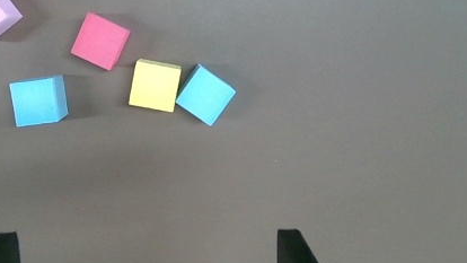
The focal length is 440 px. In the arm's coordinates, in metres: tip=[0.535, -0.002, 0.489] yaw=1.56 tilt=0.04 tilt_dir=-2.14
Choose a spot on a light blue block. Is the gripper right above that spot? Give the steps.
Light blue block: at (205, 95)
Spot straight below the gripper: (176, 92)
Offset right in the picture: about 0.040 m
Offset up in the picture: about -0.005 m
Picture right, in the arm's axes = (cos(yaw), sin(yaw)) = (cos(1.56), sin(1.56)) = (0.011, 1.000)
Picture up, in the arm's axes = (-sin(yaw), cos(yaw)) = (-1.000, 0.011)
Move = offset right * picture right + offset up * picture up = 0.040 * (0.011, 1.000) + (-0.005) * (-1.000, 0.011) = (0.005, 0.040) m
Goal = tip + move = (0.535, -0.002) + (0.005, 0.040) = (0.540, 0.038) m
Distance to move = sqrt(0.005^2 + 0.040^2) = 0.040 m
Lined up (within 0.02 m)? 0.040 >= 0.02, so no
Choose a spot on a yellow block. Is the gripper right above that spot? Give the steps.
Yellow block: at (156, 80)
Spot straight below the gripper: (176, 92)
Offset right in the picture: about -0.028 m
Offset up in the picture: about 0.016 m
Picture right, in the arm's axes = (cos(yaw), sin(yaw)) = (cos(1.56), sin(1.56)) = (0.011, 1.000)
Picture up, in the arm's axes = (-sin(yaw), cos(yaw)) = (-1.000, 0.011)
Move = offset right * picture right + offset up * picture up = -0.028 * (0.011, 1.000) + 0.016 * (-1.000, 0.011) = (-0.016, -0.028) m
Goal = tip + move = (0.535, -0.002) + (-0.016, -0.028) = (0.519, -0.030) m
Distance to move = sqrt((-0.016)^2 + (-0.028)^2) = 0.032 m
Lined up (within 0.02 m)? 0.032 >= 0.02, so no
